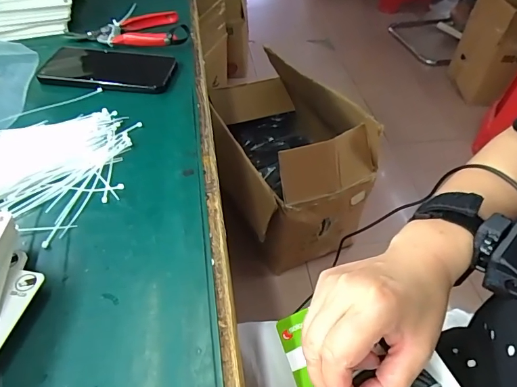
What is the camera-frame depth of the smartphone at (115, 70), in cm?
48.5
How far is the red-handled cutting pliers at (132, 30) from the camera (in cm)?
55.4
